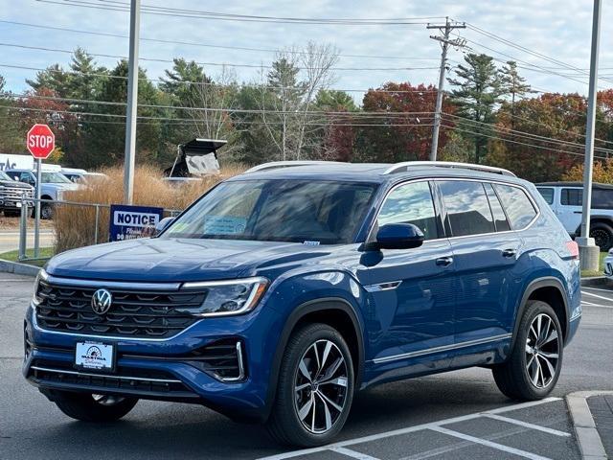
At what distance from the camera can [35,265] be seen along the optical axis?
67.7ft

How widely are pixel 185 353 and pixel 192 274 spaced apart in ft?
1.50

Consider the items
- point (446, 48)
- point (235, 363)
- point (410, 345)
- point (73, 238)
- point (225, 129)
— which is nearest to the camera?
point (235, 363)

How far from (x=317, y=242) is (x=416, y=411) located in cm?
187

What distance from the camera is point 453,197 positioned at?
8.30m

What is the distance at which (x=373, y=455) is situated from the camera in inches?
262

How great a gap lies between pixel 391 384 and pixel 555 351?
1437 millimetres

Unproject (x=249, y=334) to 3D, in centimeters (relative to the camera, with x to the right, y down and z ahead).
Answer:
(-33, 60, 622)

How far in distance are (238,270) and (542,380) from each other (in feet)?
11.6

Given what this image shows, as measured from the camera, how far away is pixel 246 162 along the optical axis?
77875 mm

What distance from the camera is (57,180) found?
137 feet

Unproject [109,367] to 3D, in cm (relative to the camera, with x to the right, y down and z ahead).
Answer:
(-114, 80, 631)

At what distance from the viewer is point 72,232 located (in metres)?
21.7

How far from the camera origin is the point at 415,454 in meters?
6.73

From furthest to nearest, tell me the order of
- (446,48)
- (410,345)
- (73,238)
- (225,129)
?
(225,129), (446,48), (73,238), (410,345)

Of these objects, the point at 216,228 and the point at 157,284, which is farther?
the point at 216,228

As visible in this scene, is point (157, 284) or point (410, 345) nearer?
point (157, 284)

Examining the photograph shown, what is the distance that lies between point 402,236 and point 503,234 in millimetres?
1728

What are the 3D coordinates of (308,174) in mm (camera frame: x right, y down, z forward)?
(17, -401, 7918)

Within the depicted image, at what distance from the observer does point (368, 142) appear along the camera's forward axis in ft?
261

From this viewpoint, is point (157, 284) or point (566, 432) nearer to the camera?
point (157, 284)

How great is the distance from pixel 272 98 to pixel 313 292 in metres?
69.6

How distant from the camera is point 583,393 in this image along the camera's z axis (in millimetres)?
8984
